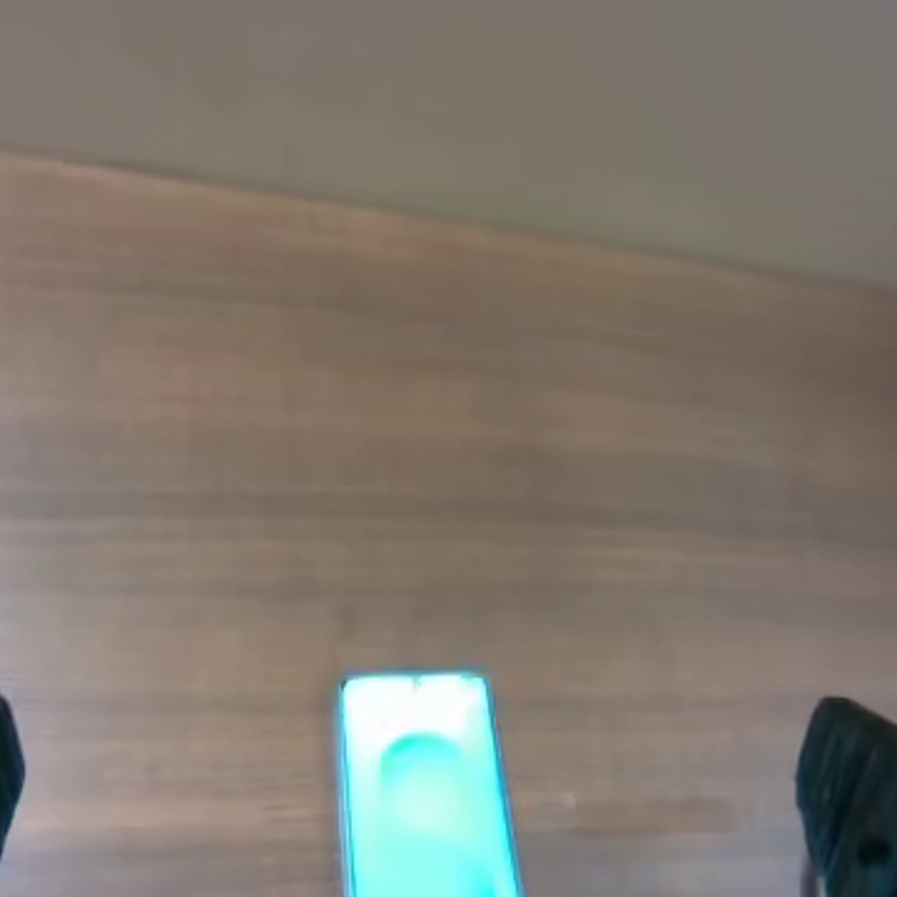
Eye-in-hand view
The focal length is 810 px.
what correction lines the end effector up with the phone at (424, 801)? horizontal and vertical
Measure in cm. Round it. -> 0 centimeters to the right / 21 centimeters down
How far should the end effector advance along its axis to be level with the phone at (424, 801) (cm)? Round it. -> 17 centimeters
